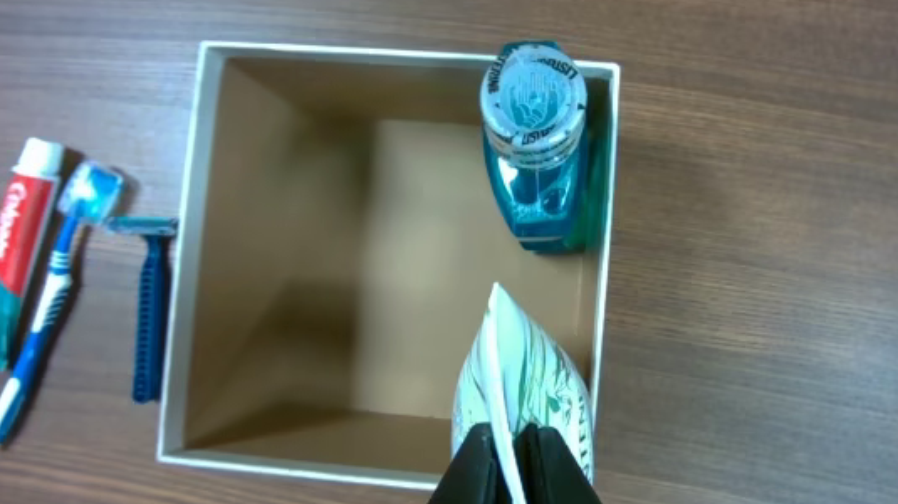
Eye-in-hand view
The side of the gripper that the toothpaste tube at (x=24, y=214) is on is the left.
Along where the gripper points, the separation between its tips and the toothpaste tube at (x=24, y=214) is 22.9 centimetres.
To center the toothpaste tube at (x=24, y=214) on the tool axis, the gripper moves 30.2 centimetres to the left and 4.4 centimetres down.
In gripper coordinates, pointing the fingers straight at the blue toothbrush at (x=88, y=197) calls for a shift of 26.9 centimetres to the left and 3.7 centimetres down.
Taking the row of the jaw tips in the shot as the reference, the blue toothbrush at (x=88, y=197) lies above it.
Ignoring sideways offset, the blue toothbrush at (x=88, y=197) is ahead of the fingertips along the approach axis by 24.0 centimetres.
